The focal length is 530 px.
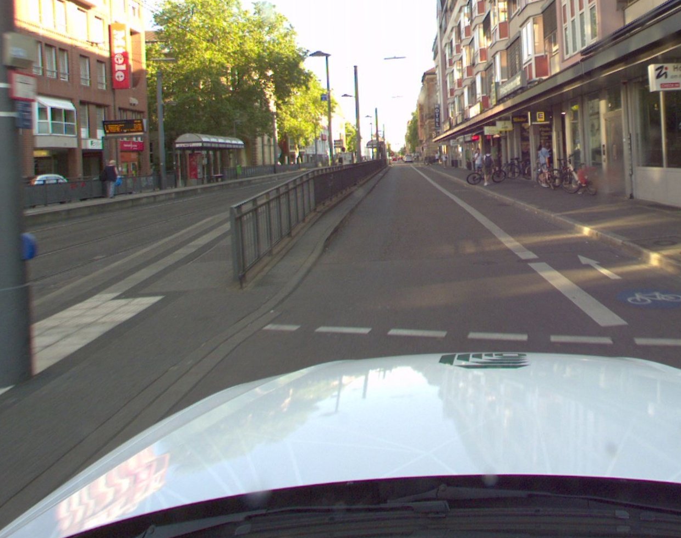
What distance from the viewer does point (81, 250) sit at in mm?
12127

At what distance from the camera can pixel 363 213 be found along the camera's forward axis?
14552mm

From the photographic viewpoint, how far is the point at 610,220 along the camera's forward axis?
30.8ft

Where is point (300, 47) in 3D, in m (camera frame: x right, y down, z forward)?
(-4.68, -24.90, 60.91)

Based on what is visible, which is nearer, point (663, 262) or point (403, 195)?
point (663, 262)

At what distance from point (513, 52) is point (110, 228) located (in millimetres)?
17203

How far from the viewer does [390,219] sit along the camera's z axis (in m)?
13.0

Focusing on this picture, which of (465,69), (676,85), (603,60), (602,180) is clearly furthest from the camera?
(465,69)

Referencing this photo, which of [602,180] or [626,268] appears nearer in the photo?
[626,268]

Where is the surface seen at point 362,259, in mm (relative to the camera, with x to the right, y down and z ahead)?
(383, -145, 8558)

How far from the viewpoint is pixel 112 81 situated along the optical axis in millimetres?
44472

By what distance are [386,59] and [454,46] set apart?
1119 centimetres

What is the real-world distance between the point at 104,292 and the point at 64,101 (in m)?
37.7

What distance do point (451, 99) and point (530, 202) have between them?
39964 mm

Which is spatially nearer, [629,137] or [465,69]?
[629,137]

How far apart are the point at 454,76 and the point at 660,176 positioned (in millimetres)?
38126

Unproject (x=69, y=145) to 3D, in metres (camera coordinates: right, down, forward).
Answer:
(-17.05, -8.27, 39.40)

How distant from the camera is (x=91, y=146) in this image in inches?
1696

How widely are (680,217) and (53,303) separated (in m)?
9.48

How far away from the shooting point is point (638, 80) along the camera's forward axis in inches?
431

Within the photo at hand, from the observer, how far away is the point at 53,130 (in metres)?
37.8

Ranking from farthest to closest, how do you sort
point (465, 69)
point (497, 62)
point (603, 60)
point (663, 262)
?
point (465, 69), point (497, 62), point (603, 60), point (663, 262)

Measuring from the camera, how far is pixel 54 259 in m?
11.1
